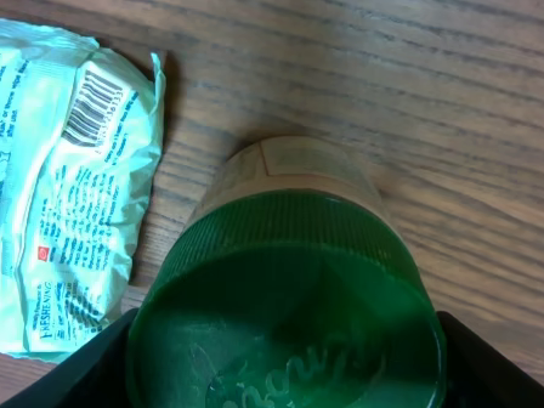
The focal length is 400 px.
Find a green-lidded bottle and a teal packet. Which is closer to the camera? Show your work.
Green-lidded bottle: pixel (285, 322), depth ≈ 7.0 cm
Teal packet: pixel (40, 109), depth ≈ 11.7 cm
Depths: 7.0 < 11.7
Closer to the camera: green-lidded bottle
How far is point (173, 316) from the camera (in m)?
0.07
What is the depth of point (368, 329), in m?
0.07
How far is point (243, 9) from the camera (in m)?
0.13
